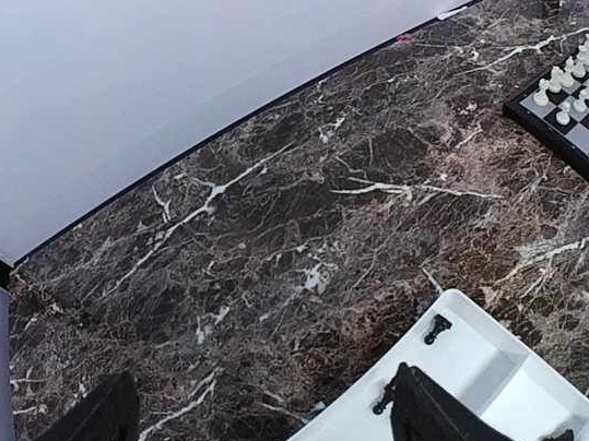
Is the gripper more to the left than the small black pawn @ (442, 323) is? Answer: yes
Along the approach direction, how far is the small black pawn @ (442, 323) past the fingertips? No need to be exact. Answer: 13 centimeters
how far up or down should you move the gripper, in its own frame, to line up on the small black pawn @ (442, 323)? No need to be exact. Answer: 10 centimeters down
